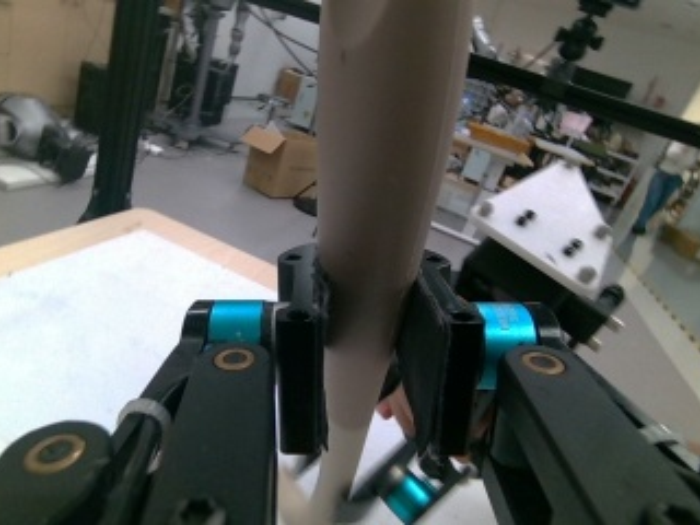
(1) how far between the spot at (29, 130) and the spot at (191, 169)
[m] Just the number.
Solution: 0.97
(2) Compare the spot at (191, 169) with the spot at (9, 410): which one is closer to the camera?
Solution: spot at (9, 410)
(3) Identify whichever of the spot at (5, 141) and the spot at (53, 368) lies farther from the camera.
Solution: spot at (5, 141)
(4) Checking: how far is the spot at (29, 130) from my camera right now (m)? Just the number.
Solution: 2.06
